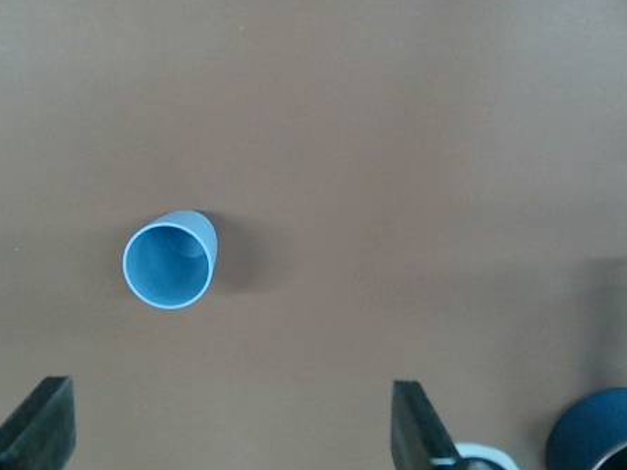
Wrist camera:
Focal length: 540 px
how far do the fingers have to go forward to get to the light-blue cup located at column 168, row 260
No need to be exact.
0.38 m
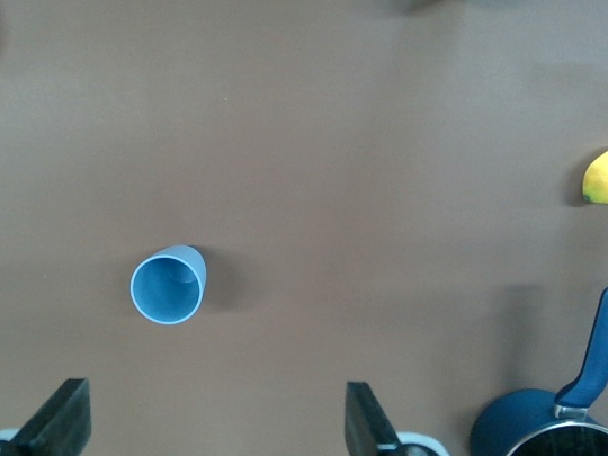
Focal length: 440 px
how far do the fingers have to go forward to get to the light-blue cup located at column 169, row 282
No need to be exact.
0.39 m
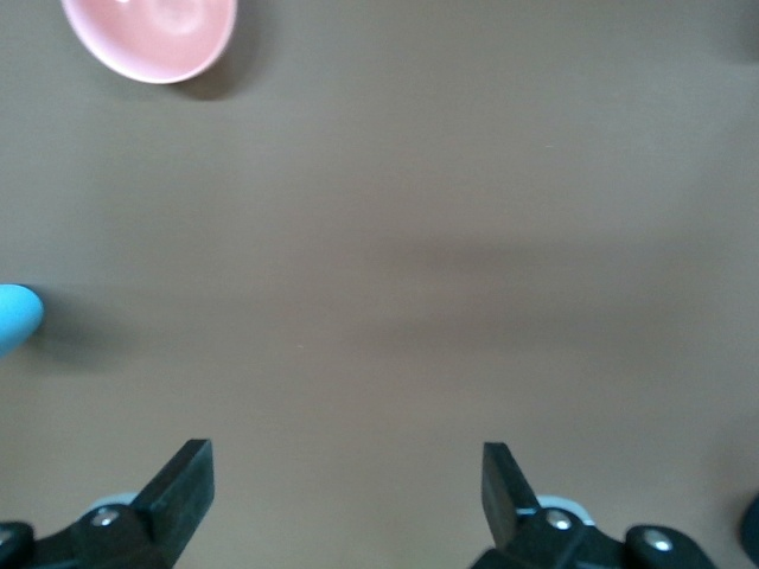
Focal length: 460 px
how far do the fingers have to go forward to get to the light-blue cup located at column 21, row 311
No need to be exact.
0.29 m
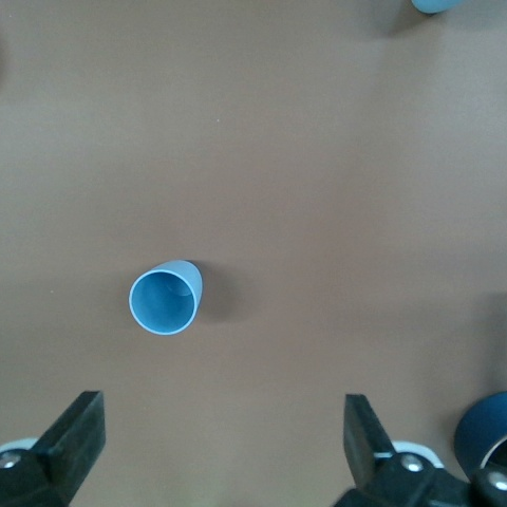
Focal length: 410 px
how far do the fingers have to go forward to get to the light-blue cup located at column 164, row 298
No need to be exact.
0.37 m
